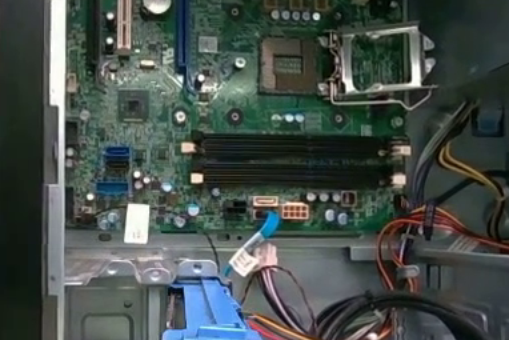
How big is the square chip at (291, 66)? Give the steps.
True size ≈ 4.0 cm
Opposite edges: (260, 66), (316, 66)
Size in pixels = 316 - 260 = 56 px
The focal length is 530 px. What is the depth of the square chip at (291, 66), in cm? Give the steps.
Distance = focal length * true size / size in pixels = 530 * 4.0 / 56 = 37.9 cm
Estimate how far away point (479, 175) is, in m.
0.329
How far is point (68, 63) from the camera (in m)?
0.360
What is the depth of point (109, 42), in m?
0.359
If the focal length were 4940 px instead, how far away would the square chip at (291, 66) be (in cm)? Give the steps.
Distance = focal length * true size / size in pixels = 4940 * 4.0 / 56 = 352.9 cm
